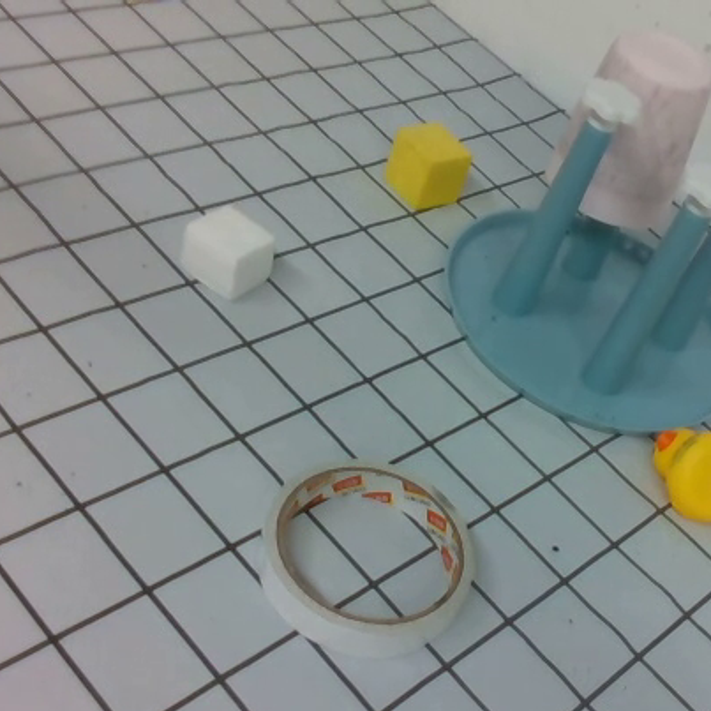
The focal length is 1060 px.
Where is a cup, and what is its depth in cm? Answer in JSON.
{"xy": [648, 129], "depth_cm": 55.3}
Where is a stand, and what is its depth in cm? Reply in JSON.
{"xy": [600, 344], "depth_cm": 58.6}
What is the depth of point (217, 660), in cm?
41.8
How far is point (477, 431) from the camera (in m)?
0.547
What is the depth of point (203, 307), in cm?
54.9
